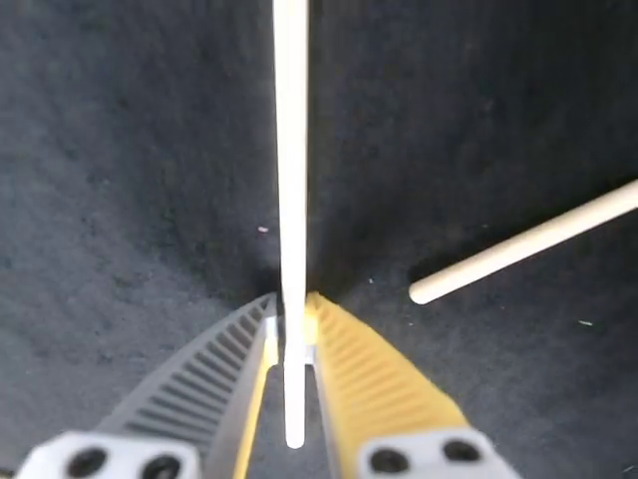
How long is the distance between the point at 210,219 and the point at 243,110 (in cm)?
2.9

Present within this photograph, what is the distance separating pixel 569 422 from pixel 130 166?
0.606 ft

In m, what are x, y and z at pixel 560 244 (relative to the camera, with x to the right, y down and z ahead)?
(0.069, 0.003, 0.124)

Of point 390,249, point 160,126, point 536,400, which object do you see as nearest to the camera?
point 160,126

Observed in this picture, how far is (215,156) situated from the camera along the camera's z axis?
100 millimetres

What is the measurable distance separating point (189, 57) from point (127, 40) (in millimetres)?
12

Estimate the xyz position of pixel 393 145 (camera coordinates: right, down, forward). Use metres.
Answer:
(0.019, -0.020, 0.101)

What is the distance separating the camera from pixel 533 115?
0.333 feet

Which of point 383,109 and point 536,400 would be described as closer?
point 383,109

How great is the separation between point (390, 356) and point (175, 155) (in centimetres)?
6.5

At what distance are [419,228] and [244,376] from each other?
0.06 meters

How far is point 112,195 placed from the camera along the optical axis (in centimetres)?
10.4

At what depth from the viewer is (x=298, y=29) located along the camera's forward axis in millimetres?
86

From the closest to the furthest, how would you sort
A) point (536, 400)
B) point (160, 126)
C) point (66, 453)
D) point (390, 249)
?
point (66, 453)
point (160, 126)
point (390, 249)
point (536, 400)

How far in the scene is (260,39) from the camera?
0.292 feet

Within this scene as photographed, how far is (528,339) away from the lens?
0.468 ft

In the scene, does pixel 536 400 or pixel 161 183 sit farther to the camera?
pixel 536 400

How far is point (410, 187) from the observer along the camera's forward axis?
0.356ft

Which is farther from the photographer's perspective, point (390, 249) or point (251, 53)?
point (390, 249)

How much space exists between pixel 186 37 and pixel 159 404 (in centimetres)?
7.0

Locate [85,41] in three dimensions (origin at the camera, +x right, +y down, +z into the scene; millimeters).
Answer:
(-42, -36, 85)

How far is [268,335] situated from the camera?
0.380ft

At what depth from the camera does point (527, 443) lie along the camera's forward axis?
0.592 ft
